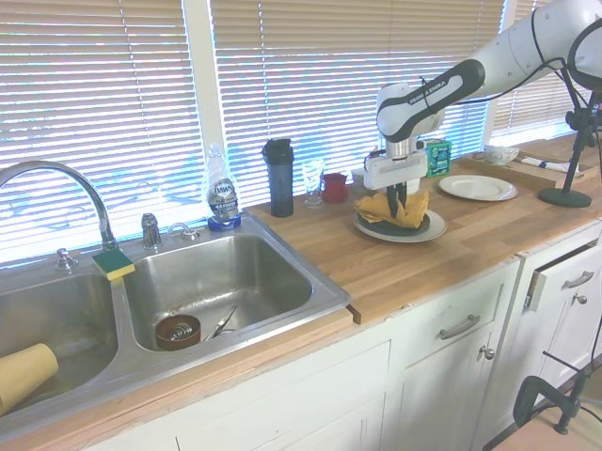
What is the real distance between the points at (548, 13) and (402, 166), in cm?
45.9
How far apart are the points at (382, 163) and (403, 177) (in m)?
0.087
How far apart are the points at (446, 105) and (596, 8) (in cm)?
25.6
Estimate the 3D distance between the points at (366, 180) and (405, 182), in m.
0.127
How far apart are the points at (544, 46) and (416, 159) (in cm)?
42.8
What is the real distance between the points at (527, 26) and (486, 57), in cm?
7.3
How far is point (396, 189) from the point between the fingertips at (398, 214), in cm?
8.0
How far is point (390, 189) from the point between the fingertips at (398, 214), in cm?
8.7
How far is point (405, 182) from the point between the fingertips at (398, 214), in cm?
9.3
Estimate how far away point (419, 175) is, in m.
1.037
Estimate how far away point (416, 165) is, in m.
1.023
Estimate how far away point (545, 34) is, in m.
0.610
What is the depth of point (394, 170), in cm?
99.3
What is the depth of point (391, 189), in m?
1.013
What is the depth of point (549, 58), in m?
0.627
